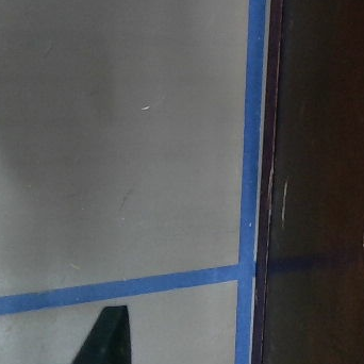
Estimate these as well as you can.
1. Do you think the drawer @ 344,116 or the spot at 173,272 is closer to the camera?
drawer @ 344,116
2. How distant is the spot at 260,78 from the drawer @ 344,116 (cm)? Leave out the unit.
7
3. The spot at 223,251 vs the spot at 250,11: is the first one farther from the camera? Write 1 for yes and 0 for no.
1
4. How far from the camera would you say the spot at 292,240 is (cm)? Leave out the unit.
26
5. Could you tell me how far apart the spot at 223,251 and the spot at 124,48 really are (cm)? Leave out the unit.
13
6. Tell me the distance between the camera and the spot at 124,48. I need it in cm. Leave out the unit.
25
7. depth of the spot at 106,42
I need it in cm. Leave out the unit.
25
